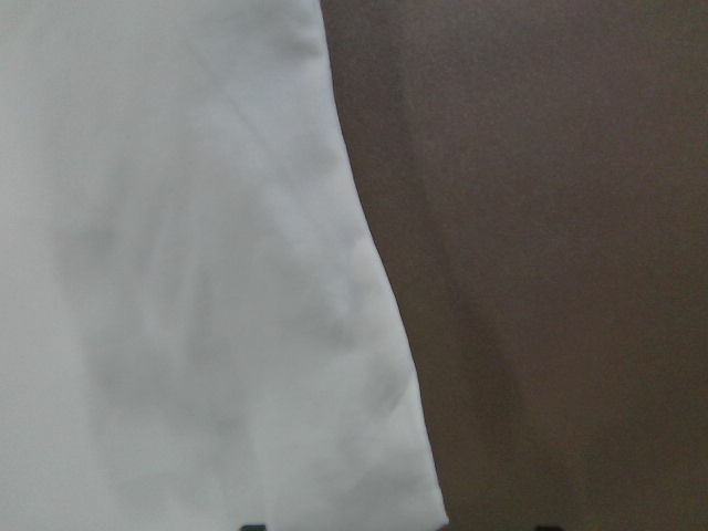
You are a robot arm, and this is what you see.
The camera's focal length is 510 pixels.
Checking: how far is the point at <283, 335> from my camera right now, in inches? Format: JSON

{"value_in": 6.5}

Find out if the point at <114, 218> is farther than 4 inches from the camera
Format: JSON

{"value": true}

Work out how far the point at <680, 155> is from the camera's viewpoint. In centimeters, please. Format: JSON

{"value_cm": 15.2}

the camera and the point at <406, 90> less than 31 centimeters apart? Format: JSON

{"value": true}

